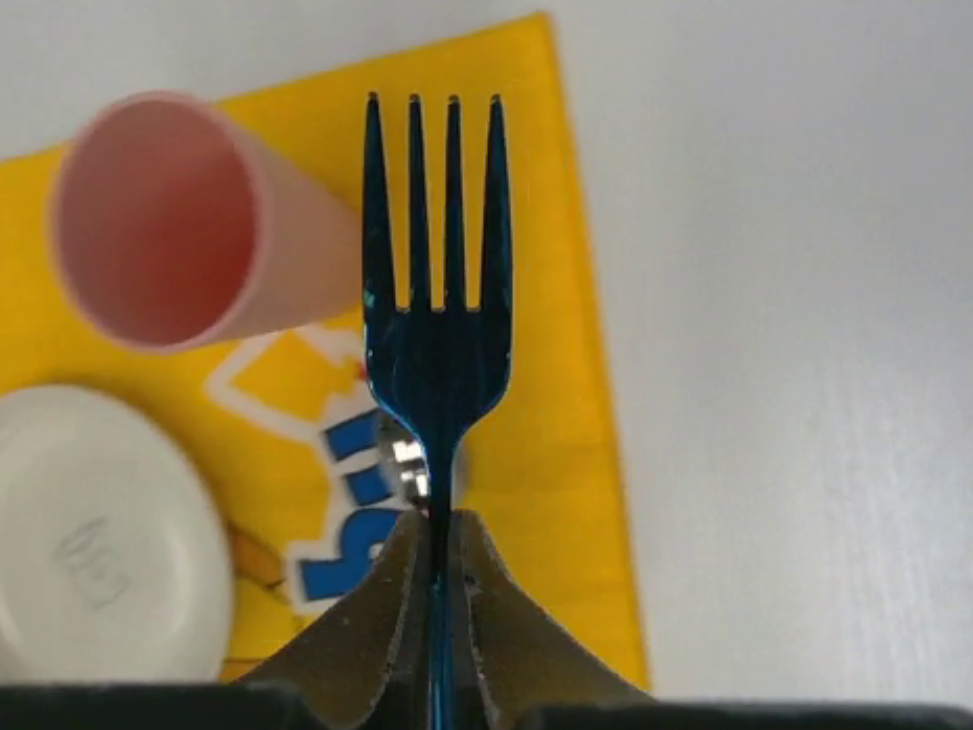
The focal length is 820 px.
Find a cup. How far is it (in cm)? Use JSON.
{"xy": [191, 237], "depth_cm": 33.3}
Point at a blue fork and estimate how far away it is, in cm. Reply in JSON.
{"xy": [436, 362], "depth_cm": 14.1}
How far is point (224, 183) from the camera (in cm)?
33.1
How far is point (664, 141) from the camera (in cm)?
35.1
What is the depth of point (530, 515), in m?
0.378
